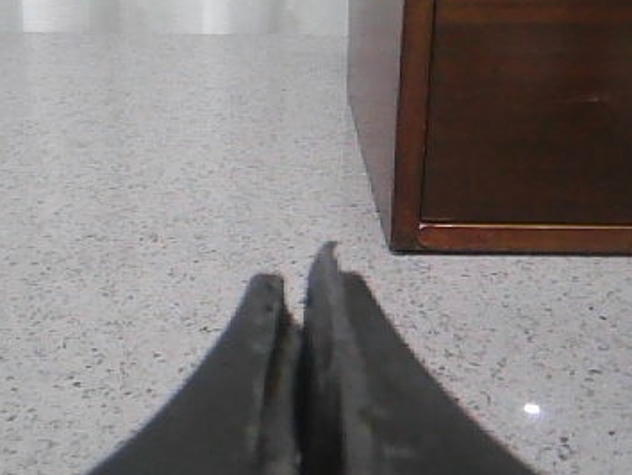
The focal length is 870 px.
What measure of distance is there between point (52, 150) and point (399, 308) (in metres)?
0.249

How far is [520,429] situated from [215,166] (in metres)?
0.248

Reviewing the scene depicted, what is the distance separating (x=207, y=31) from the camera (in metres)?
0.777

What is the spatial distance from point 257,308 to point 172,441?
3.7 cm

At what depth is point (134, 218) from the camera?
40.9cm

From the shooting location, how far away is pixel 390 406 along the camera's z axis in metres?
0.085

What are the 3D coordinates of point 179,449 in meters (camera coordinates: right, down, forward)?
(-0.012, 0.018, 0.078)

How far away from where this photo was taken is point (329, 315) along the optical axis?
10.9cm

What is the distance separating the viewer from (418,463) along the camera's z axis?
0.075 m

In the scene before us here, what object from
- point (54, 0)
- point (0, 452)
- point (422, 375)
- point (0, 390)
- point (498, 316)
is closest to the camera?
point (422, 375)

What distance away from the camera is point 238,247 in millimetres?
383

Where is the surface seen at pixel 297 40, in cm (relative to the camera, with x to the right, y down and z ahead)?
(-1.6, -17.3, 75.6)

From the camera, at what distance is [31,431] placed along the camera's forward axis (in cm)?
27.1

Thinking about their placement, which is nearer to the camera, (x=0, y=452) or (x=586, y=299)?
(x=0, y=452)

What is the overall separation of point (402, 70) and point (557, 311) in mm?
110

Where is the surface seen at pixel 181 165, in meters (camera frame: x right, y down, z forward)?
(-0.073, -0.039, 0.474)

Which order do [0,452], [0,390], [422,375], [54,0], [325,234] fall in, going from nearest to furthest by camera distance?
1. [422,375]
2. [0,452]
3. [0,390]
4. [325,234]
5. [54,0]

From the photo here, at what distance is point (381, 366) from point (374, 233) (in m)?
0.305

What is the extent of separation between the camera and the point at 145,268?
365 mm

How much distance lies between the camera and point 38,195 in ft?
1.421

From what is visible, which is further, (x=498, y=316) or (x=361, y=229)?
(x=361, y=229)

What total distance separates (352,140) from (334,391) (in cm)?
42.9
